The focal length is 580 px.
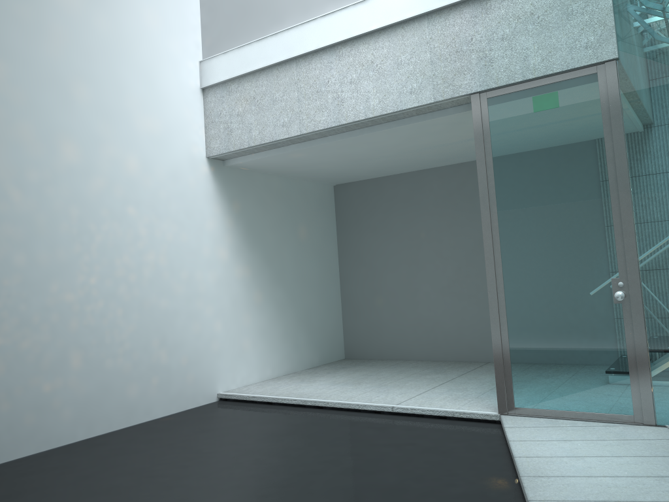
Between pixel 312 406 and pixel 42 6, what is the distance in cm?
344

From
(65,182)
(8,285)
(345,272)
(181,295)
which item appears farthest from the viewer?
(345,272)

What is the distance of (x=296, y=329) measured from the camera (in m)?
5.93

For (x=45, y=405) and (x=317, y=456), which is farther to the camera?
(x=45, y=405)

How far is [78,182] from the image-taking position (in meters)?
4.06

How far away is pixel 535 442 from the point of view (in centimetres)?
297

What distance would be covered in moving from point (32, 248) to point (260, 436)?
1.90 meters

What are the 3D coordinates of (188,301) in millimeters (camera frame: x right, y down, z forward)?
(-1205, 583, 4777)

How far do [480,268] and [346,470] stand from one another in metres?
3.27

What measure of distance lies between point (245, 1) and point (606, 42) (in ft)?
9.69

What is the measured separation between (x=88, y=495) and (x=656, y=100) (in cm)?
359

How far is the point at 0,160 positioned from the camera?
11.9 ft

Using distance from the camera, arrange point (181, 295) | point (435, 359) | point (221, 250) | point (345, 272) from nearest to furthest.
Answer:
point (181, 295) → point (221, 250) → point (435, 359) → point (345, 272)

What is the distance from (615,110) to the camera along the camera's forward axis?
3294 millimetres

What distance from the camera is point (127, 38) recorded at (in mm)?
4531

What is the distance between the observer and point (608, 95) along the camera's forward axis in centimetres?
332

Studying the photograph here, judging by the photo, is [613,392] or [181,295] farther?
[181,295]

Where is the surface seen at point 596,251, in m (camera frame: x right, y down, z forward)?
(1.51, 0.12, 3.34)

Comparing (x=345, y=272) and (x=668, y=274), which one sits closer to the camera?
(x=668, y=274)

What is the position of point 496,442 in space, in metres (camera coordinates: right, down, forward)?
(0.91, 1.18, 3.23)

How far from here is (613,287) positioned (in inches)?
129

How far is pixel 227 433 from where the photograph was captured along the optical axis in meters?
3.82

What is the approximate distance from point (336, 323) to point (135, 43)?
3570 mm
